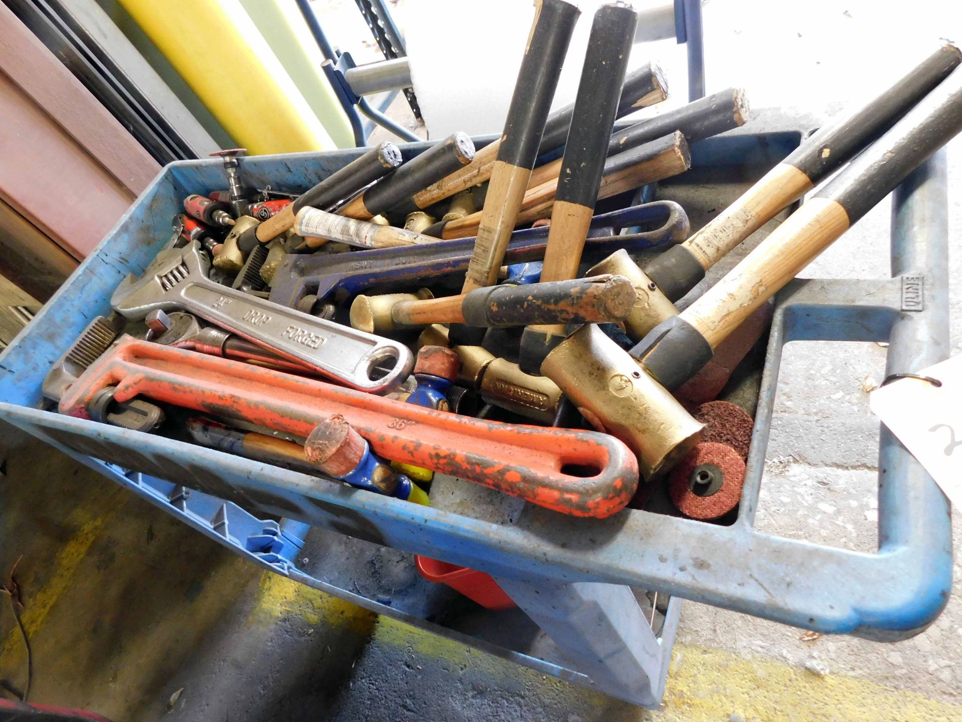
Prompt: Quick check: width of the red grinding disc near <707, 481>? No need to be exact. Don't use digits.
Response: seven centimetres

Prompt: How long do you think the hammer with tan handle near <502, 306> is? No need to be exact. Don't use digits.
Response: twenty-five centimetres

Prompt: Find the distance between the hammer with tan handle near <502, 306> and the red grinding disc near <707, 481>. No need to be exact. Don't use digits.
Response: twenty-four centimetres

